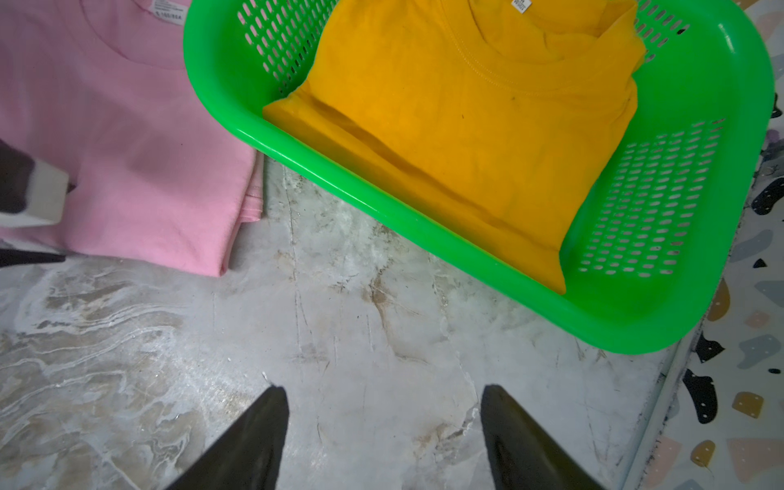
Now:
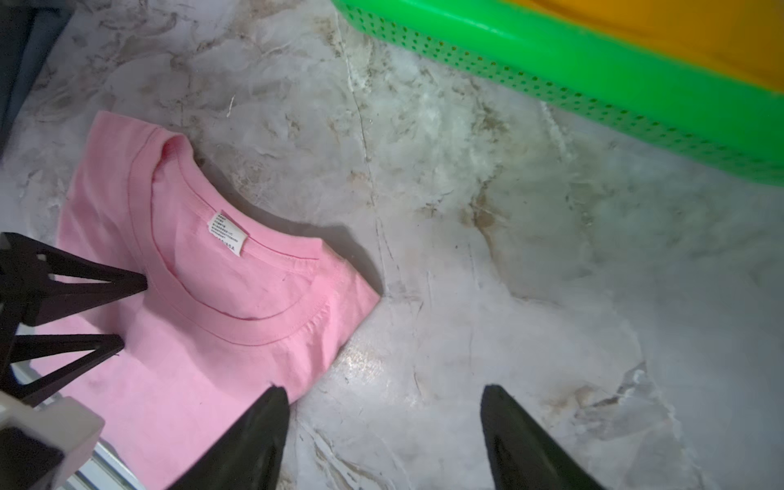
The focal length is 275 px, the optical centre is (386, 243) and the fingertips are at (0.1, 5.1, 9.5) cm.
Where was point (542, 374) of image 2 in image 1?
[414, 416]
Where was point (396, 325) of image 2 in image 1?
[305, 381]
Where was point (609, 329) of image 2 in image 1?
[457, 379]
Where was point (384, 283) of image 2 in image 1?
[298, 345]
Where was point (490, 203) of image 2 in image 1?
[383, 285]
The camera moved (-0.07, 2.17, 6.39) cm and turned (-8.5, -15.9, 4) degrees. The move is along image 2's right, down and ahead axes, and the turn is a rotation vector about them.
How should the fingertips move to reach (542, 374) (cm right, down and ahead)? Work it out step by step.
Same point in image 1: (414, 416)
Lens distortion: small
With the camera's turn undone = (414, 416) rotated by (8.5, 15.9, -4) degrees = (501, 369)
Parallax in x = 501 - 542 = -41 px
Pixels from centre = 501 - 386 = 115 px
Depth = (focal length * move right - pixels from centre * move ahead) / parallax = (275 * (-0.07) - 115 * 6.39) / (-41) = (-19.25 - 734.85) / (-41) = -754.1 / (-41) = 18.4 cm
Right of the camera ≈ 10.5 cm
Down from the camera ≈ 8.2 cm
Offset = (right, down, depth) - fingertips = (10.5, 8.2, 18.4) - (0.1, 5.1, 9.5) = (10.4, 3.1, 8.9) cm
Would closing now pinch that exact spot? no
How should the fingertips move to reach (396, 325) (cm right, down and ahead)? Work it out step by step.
Same point in image 1: (305, 381)
Lens distortion: small
With the camera's turn undone = (305, 381) rotated by (8.5, 15.9, -4) degrees = (393, 331)
Parallax in y = 331 - 325 = 6 px, too small to triangulate
Estimated depth ≈ 20.3 cm
Right of the camera ≈ 0.8 cm
Down from the camera ≈ 5.6 cm
Offset = (right, down, depth) - fingertips = (0.8, 5.6, 20.3) - (0.1, 5.1, 9.5) = (0.7, 0.5, 10.8) cm
Would closing now pinch that exact spot? no
